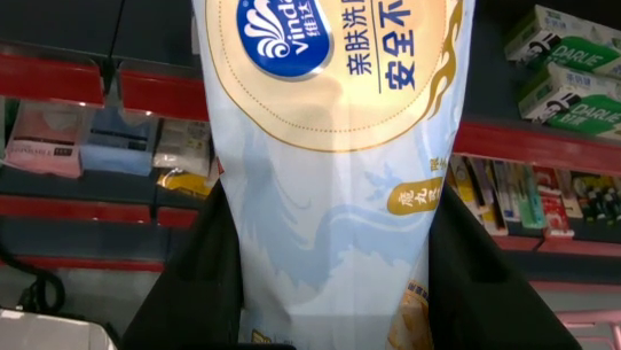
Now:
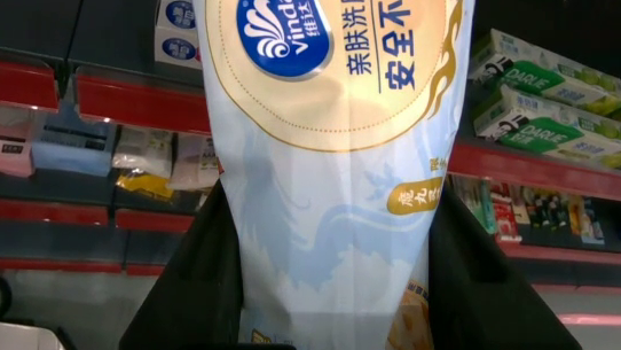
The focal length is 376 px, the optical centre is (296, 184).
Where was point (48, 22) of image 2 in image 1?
[93, 22]
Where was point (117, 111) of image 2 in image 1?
[158, 105]
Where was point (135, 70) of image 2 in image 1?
[174, 63]
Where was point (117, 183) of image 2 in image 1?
[158, 182]
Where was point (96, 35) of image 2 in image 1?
[137, 31]
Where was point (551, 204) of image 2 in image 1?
[607, 197]
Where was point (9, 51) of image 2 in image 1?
[59, 50]
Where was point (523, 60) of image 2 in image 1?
[571, 35]
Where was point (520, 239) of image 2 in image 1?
[572, 234]
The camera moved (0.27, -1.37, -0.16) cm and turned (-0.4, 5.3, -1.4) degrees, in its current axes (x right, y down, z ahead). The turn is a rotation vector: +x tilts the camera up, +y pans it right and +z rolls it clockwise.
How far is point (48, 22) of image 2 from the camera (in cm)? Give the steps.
Same point in image 1: (93, 22)
Lens distortion: small
Without the rotation = (93, 22) rotated by (0.4, -5.3, 1.4) degrees = (49, 4)
Shift in y = 4 - 22 = -18 px
Pixels from centre = 4 - 184 = -180 px
Depth = (focal length * move down - pixels from centre * move ahead) / shift = (376 * (-1.37) - (-180) * (-0.16)) / (-18) = (-515.12 - 28.8) / (-18) = -543.92 / (-18) = 30.2 cm
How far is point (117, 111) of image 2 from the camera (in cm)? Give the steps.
Same point in image 1: (158, 105)
Lens distortion: small
Without the rotation = (158, 105) rotated by (0.4, -5.3, 1.4) degrees = (119, 95)
Shift in y = 95 - 111 = -16 px
Pixels from centre = 95 - 184 = -89 px
Depth = (focal length * move down - pixels from centre * move ahead) / shift = (376 * (-1.37) - (-89) * (-0.16)) / (-16) = (-515.12 - 14.24) / (-16) = -529.36 / (-16) = 33.1 cm
